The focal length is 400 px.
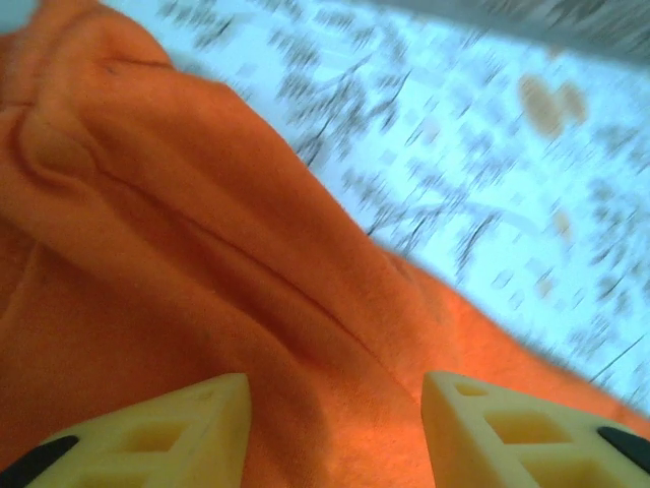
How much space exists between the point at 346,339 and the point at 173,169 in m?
0.065

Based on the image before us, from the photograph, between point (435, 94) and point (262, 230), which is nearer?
point (262, 230)

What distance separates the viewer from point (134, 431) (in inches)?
2.71

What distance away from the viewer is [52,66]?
0.092 meters

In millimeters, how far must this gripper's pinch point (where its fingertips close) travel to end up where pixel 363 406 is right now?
24

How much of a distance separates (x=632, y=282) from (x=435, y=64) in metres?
0.170

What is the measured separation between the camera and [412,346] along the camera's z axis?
123 mm

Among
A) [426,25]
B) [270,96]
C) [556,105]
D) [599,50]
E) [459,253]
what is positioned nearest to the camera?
[270,96]

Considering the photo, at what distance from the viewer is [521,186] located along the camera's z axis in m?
0.188

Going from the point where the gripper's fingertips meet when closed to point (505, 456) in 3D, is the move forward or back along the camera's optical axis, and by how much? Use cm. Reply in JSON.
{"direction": "back", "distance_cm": 3.7}

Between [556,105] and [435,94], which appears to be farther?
[556,105]

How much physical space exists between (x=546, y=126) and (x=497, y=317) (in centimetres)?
12.1

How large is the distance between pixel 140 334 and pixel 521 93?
213mm

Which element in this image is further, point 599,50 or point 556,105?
point 599,50

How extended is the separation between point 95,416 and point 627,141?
32.9 centimetres

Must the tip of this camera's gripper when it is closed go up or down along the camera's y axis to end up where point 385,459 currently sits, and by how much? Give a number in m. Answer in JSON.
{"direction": "down", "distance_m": 0.029}

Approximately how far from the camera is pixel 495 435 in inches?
2.45

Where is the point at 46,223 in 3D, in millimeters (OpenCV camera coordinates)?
(-61, -5, 85)

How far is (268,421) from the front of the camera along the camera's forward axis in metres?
0.100

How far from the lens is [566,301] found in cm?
18.6

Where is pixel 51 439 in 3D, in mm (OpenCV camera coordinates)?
(-45, 31, 63)

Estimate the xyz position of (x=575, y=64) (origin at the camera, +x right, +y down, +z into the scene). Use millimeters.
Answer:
(158, -115, 251)

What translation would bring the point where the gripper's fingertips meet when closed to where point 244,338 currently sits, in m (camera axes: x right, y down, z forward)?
(-0.023, -0.011, 0.006)

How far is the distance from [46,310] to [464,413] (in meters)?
0.087

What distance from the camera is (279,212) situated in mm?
110

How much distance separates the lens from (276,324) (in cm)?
10.6

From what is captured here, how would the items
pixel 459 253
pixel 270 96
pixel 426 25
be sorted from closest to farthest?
pixel 270 96 < pixel 459 253 < pixel 426 25
